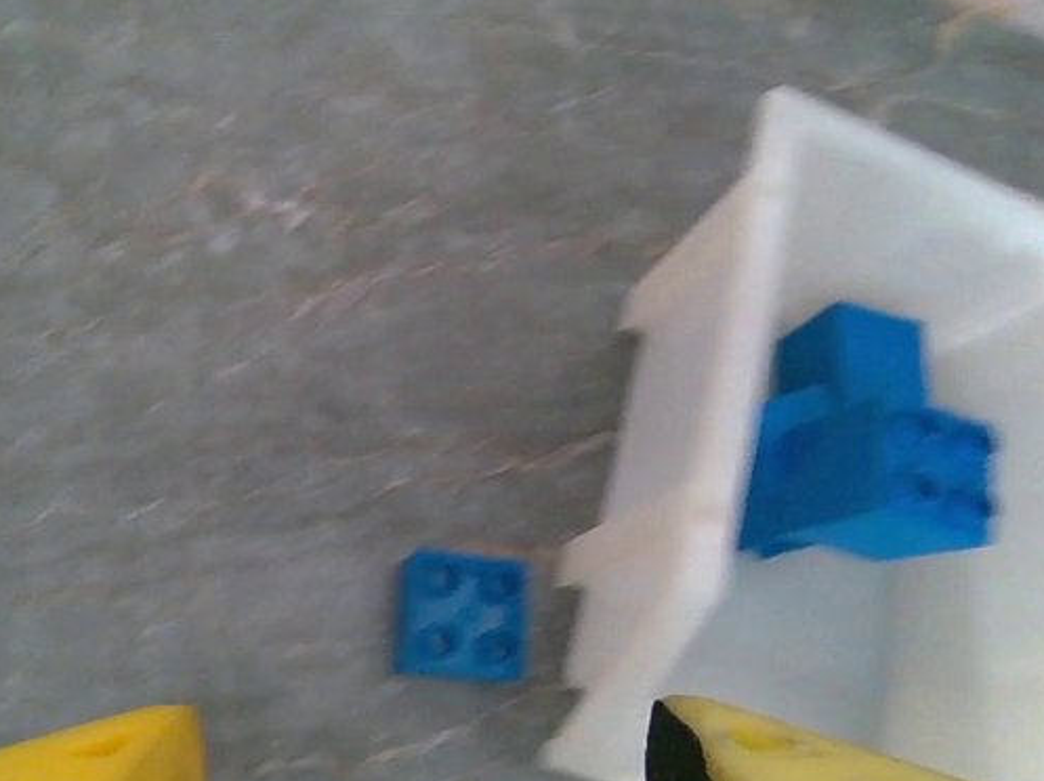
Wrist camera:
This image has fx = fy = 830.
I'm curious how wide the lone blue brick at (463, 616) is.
3.6 cm.
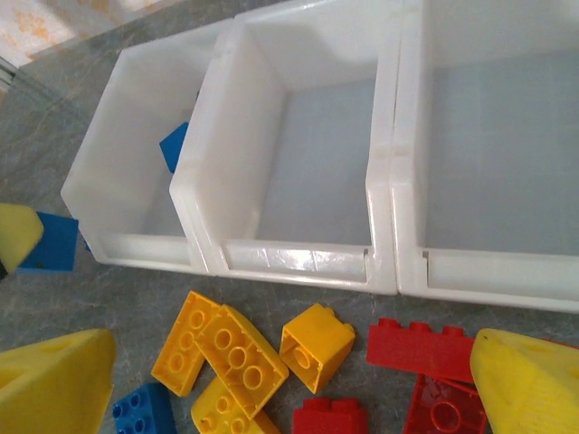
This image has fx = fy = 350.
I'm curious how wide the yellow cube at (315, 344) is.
4.3 cm.
